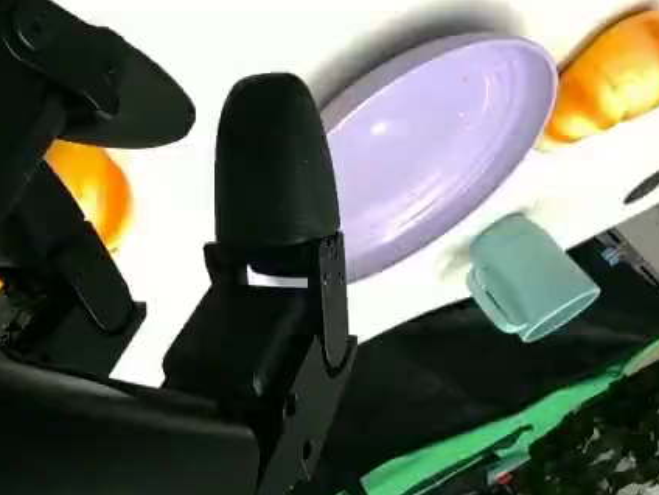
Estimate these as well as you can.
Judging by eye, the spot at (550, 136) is 41 cm from the camera.
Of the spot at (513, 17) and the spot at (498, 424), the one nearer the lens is the spot at (513, 17).
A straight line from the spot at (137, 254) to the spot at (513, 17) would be 22 cm long.
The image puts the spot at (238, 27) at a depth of 23 cm.
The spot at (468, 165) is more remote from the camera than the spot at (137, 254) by 11 cm.
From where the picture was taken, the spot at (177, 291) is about 35 cm away.
